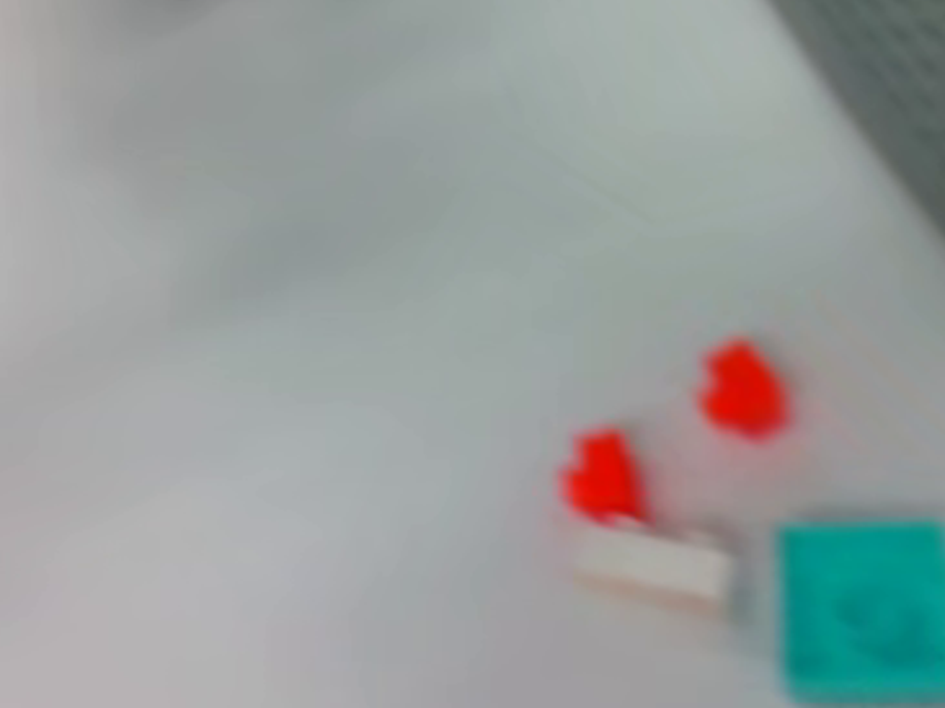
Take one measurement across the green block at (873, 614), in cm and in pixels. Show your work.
True span ≈ 3.4 cm
Endpoints: (871, 522), (876, 697)
Apparent span = √((876 - 871)² + (697 - 522)²) = 175 px
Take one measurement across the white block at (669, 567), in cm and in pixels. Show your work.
True span ≈ 3.3 cm
Endpoints: (577, 549), (731, 580)
Apparent span = √((731 - 577)² + (580 - 549)²) = 157 px
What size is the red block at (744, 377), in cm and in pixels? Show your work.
True span ≈ 1.9 cm
Endpoints: (744, 342), (744, 435)
Apparent span = 435 - 342 = 93 px
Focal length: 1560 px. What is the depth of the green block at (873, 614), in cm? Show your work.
Depth = focal length × true span / apparent span = 1560 × 3.4 / 175 = 30.3 cm
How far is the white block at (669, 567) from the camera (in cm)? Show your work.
Depth = focal length × true span / apparent span = 1560 × 3.3 / 157 = 32.8 cm
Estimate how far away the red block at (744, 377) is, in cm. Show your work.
Depth = focal length × true span / apparent span = 1560 × 1.9 / 93 = 31.9 cm
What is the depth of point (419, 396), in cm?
36.2
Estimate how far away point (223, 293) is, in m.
0.39
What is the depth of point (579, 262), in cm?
37.3
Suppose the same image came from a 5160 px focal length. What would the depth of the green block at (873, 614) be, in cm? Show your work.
Depth = focal length × true span / apparent span = 5160 × 3.4 / 175 = 100.3 cm
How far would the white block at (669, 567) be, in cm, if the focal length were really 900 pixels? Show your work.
Depth = focal length × true span / apparent span = 900 × 3.3 / 157 = 18.9 cm
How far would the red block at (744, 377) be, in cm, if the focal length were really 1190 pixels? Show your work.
Depth = focal length × true span / apparent span = 1190 × 1.9 / 93 = 24.3 cm
